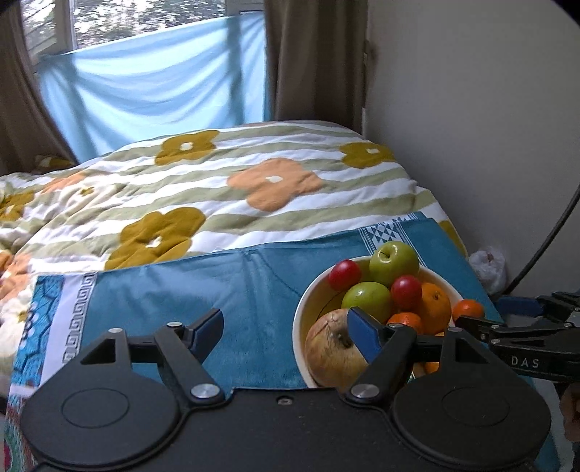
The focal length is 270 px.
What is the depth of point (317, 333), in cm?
20.6
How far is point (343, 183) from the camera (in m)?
0.82
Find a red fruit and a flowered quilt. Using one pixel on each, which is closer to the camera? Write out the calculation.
Red fruit: at (345, 274), depth ≈ 27.0 cm
Flowered quilt: at (174, 197), depth ≈ 76.2 cm
Comparison: 27.0 < 76.2
Answer: red fruit
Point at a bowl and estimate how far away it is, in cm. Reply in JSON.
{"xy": [319, 298], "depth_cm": 27.5}
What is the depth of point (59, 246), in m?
0.64
